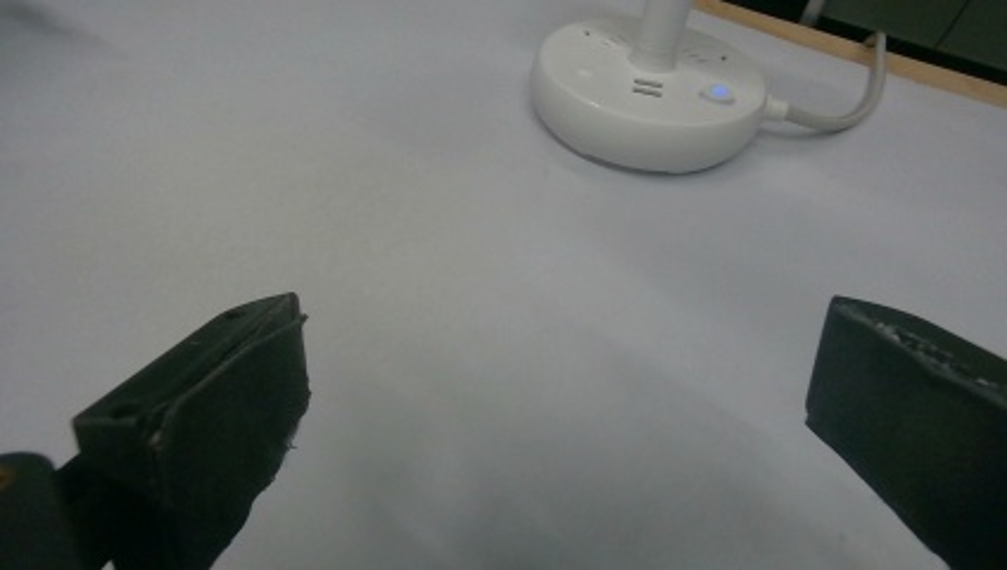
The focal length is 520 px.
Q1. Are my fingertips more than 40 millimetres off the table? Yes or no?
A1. Yes.

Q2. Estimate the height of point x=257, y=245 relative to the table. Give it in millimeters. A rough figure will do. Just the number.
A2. 0

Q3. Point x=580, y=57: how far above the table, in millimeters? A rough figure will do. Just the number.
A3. 29

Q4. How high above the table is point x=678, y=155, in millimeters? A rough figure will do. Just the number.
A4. 16

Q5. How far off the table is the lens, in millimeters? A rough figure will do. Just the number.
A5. 148

